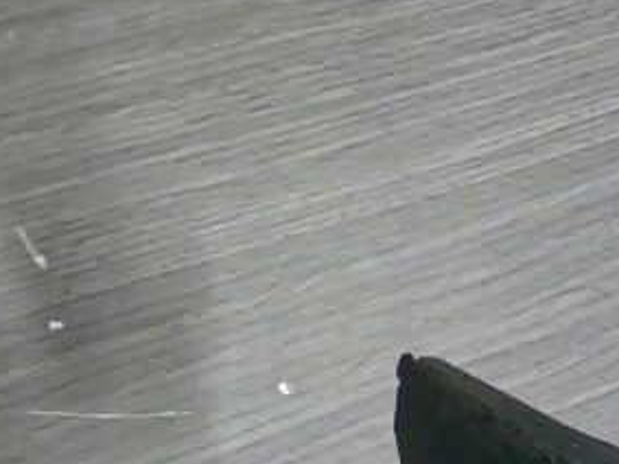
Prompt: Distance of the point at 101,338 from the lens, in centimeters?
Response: 20.5 cm

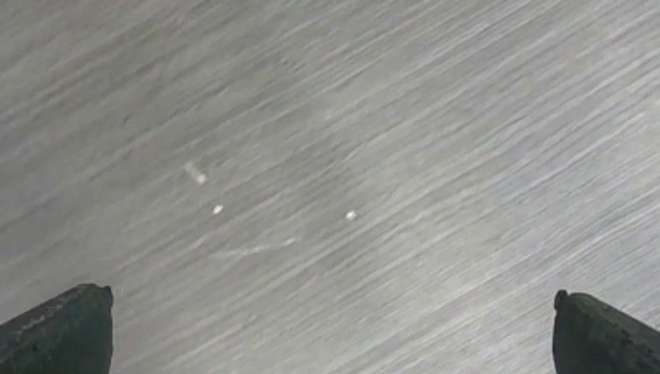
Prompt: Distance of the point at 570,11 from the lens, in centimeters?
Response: 31.7 cm

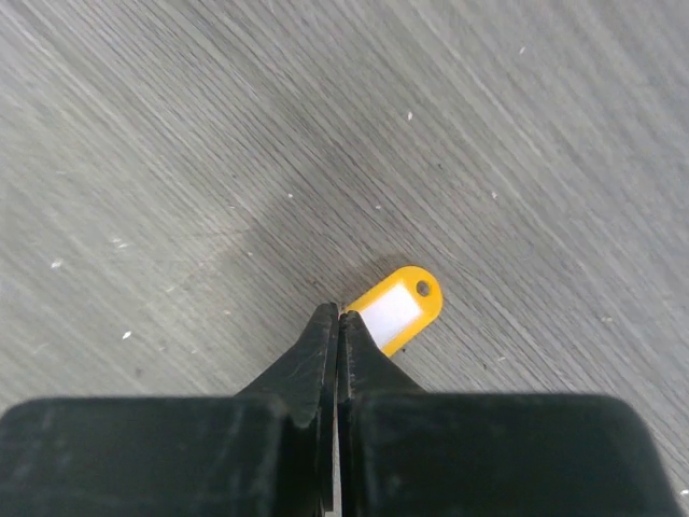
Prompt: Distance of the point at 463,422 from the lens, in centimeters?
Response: 3.4 cm

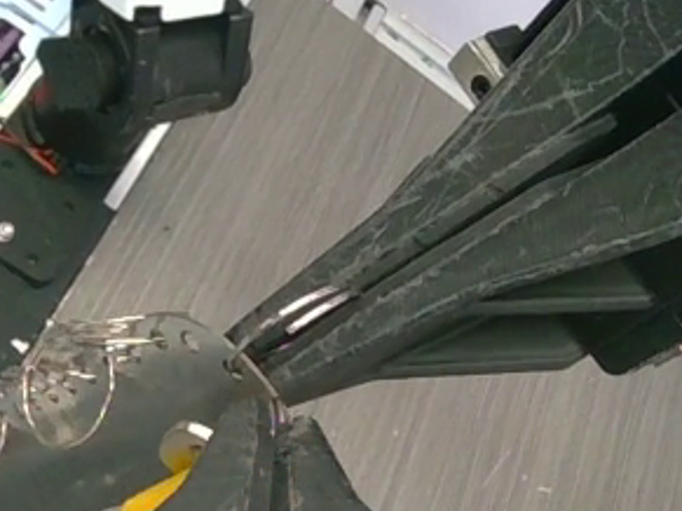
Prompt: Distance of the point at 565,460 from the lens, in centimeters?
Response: 69.5 cm

